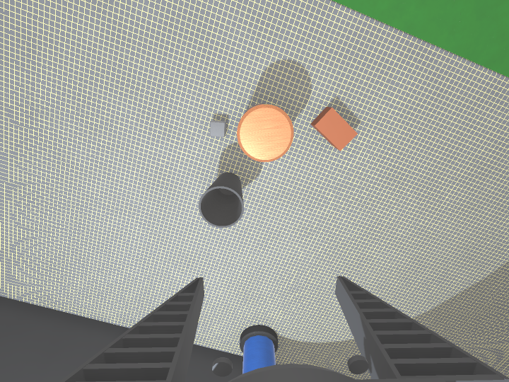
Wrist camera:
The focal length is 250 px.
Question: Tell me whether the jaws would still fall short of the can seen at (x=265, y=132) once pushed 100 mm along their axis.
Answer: Yes

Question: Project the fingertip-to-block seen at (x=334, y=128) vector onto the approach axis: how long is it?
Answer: 295 mm

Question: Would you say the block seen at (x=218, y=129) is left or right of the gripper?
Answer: Left

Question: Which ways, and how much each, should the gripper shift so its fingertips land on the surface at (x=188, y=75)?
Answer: Left 107 mm, up 137 mm and forward 330 mm

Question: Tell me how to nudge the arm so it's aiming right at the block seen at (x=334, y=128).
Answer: Right 123 mm and up 57 mm

